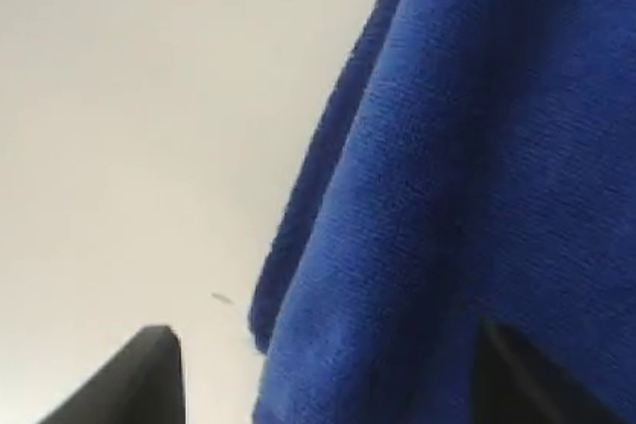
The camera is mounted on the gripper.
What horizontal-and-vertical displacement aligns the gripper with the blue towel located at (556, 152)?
Getting the TCP in line with the blue towel takes 4.7 cm to the right and 2.4 cm up.
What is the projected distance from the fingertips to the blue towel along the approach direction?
The along-axis distance from the fingertips to the blue towel works out to 4.3 cm.
